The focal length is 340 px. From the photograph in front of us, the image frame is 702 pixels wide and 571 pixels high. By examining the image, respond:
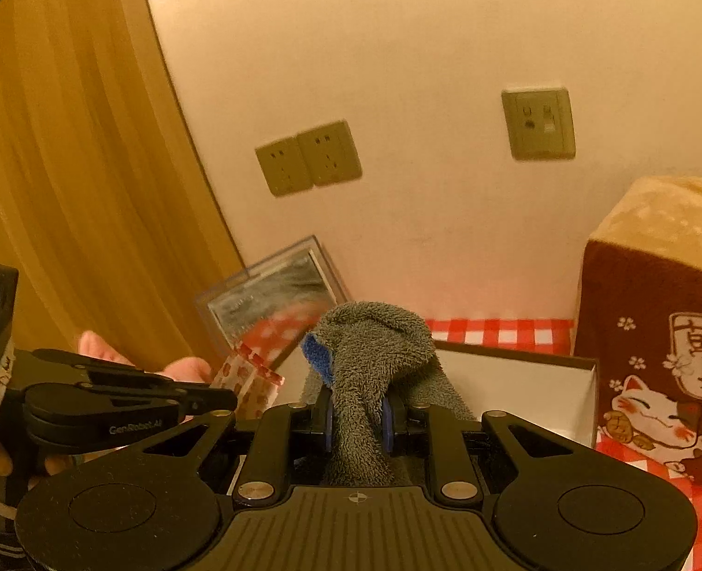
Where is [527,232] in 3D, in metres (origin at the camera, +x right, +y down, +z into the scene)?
(0.238, -0.074, 0.425)

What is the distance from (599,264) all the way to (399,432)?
0.778 ft

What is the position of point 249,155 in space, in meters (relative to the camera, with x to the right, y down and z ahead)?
(-0.171, -0.220, 0.541)

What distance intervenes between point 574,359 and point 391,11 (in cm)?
44.4

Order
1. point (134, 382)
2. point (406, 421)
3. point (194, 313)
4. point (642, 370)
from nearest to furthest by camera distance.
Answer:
point (406, 421) → point (134, 382) → point (642, 370) → point (194, 313)

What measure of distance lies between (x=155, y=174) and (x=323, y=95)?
0.303 meters

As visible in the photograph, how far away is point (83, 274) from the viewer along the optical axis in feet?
1.272

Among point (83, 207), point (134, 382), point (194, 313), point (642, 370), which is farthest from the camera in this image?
point (194, 313)

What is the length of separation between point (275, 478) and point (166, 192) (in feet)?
1.909

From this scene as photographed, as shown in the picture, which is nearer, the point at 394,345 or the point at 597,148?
the point at 394,345

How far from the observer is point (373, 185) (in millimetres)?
487

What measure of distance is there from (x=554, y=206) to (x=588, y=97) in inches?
6.07

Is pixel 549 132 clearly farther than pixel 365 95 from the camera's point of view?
No

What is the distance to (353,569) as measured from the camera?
0.036m

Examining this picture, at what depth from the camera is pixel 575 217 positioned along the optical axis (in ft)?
1.249

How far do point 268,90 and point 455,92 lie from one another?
0.277 m

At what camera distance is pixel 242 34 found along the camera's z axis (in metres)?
0.417

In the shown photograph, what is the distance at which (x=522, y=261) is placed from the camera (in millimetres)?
449

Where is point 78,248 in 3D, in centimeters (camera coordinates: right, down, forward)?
(-38.7, -6.0, 37.9)

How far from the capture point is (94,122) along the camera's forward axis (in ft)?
1.249

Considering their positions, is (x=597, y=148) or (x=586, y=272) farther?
(x=597, y=148)

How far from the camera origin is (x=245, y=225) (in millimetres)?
628

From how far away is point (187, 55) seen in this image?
18.29 inches
